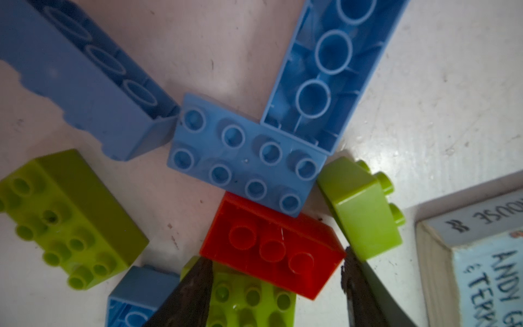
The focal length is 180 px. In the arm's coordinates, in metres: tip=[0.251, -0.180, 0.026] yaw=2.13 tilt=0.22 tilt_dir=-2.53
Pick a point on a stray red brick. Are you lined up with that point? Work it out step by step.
Stray red brick: pixel (271, 243)
Where the gripper would land: (261, 266)
Offset right in the image ≈ 0.005 m
Offset up in the image ≈ 0.014 m
Image right, in the arm's axes = (cos(yaw), sin(yaw)) = (cos(2.13), sin(2.13)) = (-0.531, 0.848)
Image up, in the arm's axes = (-sin(yaw), cos(yaw)) = (-0.848, -0.531)
Move = offset right · image right + offset up · image up = 0.005 · (-0.531, 0.848) + 0.014 · (-0.848, -0.531) = (-0.015, -0.003) m
Target = tip + move = (0.251, -0.180) + (-0.015, -0.003) = (0.236, -0.183) m
Length of the move = √((-0.015)² + (-0.003)²) = 0.015 m
Lined up (within 0.02 m)? 0.015 < 0.02, so yes
